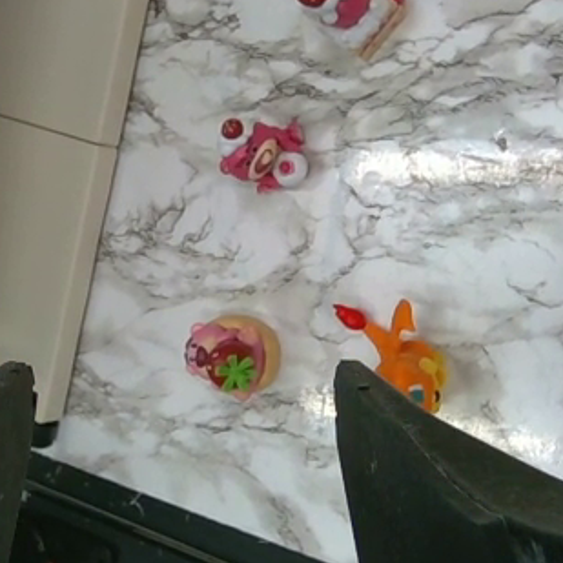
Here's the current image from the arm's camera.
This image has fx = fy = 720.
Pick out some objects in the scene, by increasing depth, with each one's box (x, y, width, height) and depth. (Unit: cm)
- orange toy figurine: [335, 299, 113, 115]; 38.6 cm
- pink toy figurine: [219, 118, 89, 75]; 43.5 cm
- strawberry tart toy: [184, 315, 97, 86]; 44.8 cm

